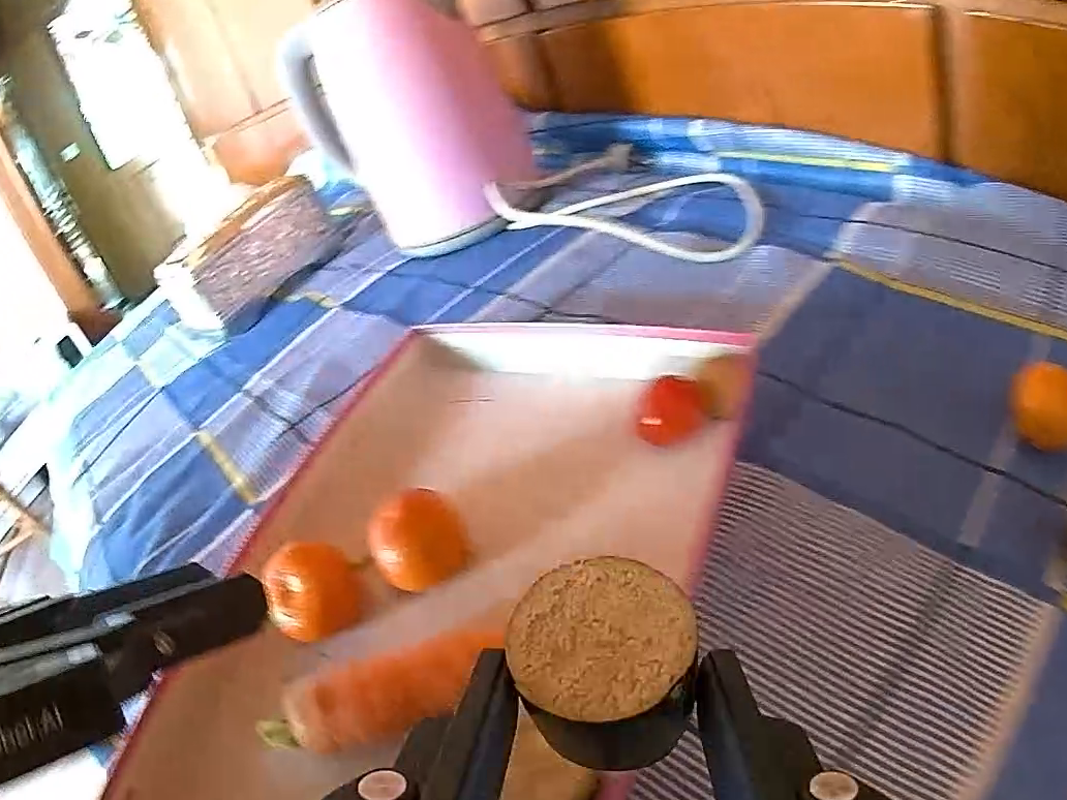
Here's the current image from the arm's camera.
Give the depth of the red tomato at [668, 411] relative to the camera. 26.0 centimetres.
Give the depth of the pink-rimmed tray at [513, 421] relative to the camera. 30.8 centimetres.
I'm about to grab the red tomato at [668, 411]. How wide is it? 2.7 centimetres.
